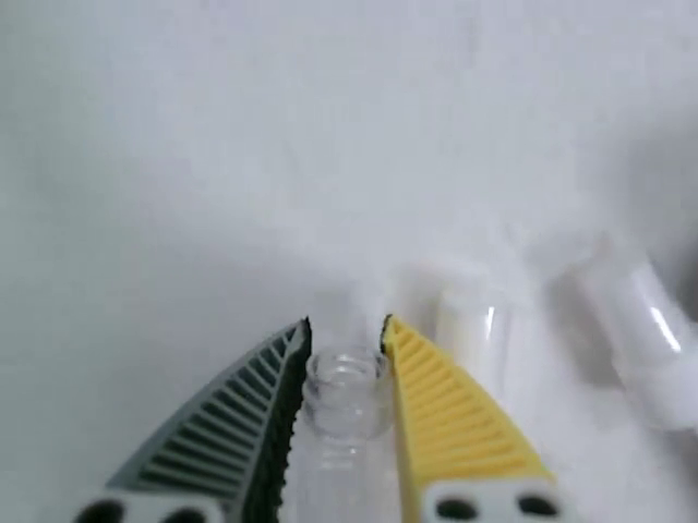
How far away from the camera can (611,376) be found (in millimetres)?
146

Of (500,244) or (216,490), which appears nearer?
(216,490)

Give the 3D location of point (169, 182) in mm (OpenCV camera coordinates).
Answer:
(-54, -24, 147)

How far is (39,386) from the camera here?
0.544 feet

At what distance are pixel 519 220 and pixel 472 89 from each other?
0.038 meters

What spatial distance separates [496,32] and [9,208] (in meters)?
0.152

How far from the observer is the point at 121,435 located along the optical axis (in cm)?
16.7

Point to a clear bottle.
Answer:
(347, 393)

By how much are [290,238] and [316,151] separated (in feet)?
0.087

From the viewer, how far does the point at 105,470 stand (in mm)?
170

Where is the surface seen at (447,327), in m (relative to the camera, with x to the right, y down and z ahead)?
(0.029, 0.019, 0.146)

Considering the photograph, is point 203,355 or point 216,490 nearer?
point 216,490

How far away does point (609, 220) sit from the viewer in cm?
13.7

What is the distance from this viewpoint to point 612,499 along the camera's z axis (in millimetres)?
152

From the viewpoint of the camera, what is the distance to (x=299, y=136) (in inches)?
5.57

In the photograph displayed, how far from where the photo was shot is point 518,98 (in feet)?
0.440

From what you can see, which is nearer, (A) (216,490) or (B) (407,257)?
(A) (216,490)
